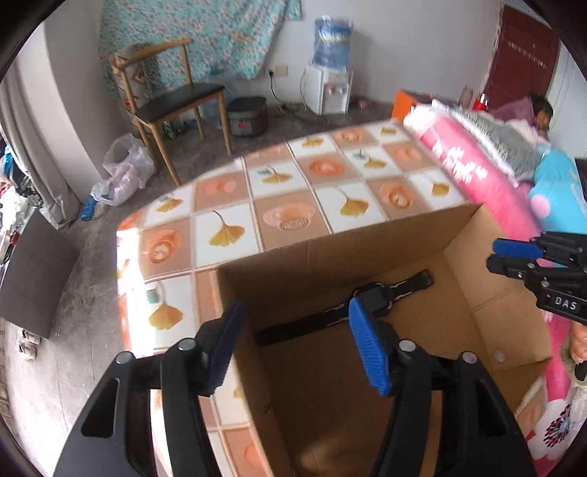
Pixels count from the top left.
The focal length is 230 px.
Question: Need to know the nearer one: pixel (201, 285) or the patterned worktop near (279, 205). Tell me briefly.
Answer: Going with pixel (201, 285).

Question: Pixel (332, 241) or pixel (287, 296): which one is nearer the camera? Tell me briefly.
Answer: Looks like pixel (332, 241).

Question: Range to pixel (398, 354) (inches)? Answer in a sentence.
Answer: It's about 2.7 inches away.

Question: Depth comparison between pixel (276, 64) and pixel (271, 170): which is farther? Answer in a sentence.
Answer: Pixel (276, 64) is the farther one.

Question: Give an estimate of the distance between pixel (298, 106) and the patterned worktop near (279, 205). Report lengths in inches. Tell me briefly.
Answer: approx 59.8 inches

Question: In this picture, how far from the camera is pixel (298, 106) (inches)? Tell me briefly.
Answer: 57.7 inches, roughly.

